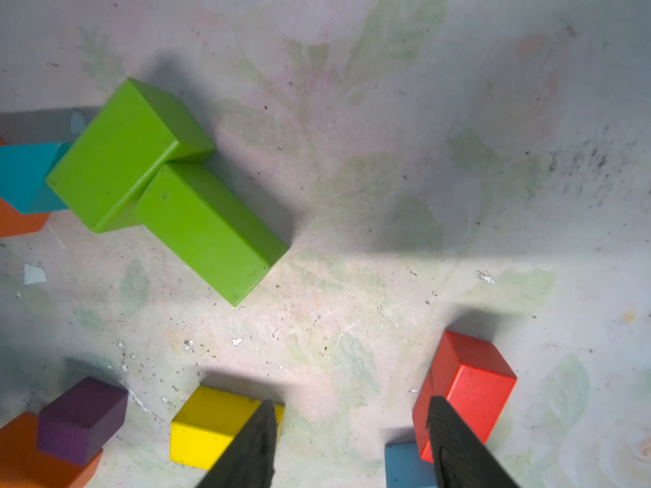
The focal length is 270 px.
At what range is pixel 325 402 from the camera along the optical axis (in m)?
0.18

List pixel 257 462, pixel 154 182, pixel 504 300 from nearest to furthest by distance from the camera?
pixel 257 462, pixel 154 182, pixel 504 300

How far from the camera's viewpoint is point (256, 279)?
0.13 m

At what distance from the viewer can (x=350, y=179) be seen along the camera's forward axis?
0.14 meters

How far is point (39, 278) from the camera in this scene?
0.593 ft

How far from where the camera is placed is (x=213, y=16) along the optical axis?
0.13 m

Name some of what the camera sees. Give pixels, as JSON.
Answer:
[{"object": "teal triangle", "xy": [12, 173]}]

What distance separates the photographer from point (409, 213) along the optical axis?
0.465 feet

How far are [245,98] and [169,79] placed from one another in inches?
1.52

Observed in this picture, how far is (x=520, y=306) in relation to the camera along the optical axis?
5.72 inches

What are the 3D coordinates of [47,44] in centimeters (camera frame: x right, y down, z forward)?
(-13.6, -9.1, 14.7)

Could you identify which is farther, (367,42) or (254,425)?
(367,42)

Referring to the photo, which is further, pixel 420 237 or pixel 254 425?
pixel 420 237

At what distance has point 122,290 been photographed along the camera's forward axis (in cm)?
17.5

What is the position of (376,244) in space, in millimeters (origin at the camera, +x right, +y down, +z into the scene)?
(28, 0, 148)

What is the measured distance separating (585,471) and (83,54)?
0.37m

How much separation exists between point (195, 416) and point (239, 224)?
11.2 cm

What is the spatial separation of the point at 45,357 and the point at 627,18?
36.5cm
